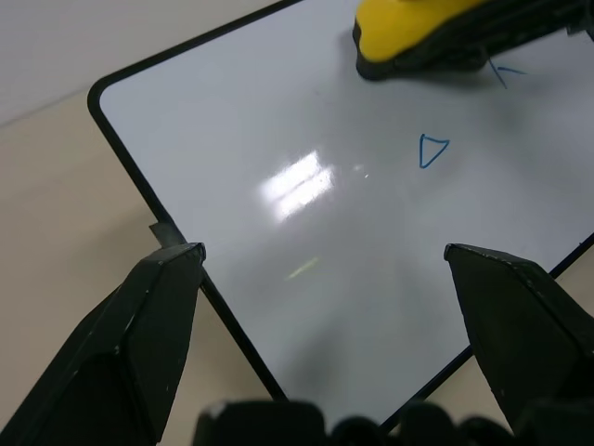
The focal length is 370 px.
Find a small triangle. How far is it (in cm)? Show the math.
Position in the image: (444, 143)
Opposite edges: (419, 151), (444, 151)
Span in pixels = 444 - 419 = 25 px
Physical span: about 1.2 cm
Distance = focal length * physical span / span in pixels = 370 * 1.2 / 25 = 17.8 cm
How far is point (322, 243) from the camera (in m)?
0.16
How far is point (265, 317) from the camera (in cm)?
14.5
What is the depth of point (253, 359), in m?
0.14
